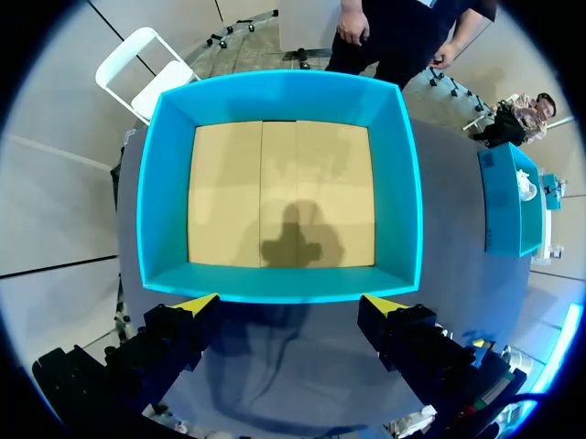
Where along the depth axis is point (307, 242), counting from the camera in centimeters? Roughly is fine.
approx. 34 cm
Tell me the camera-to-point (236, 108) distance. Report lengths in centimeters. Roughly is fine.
approx. 29 cm
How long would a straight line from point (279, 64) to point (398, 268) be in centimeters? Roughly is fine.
approx. 158 cm
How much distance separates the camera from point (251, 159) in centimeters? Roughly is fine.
approx. 34 cm
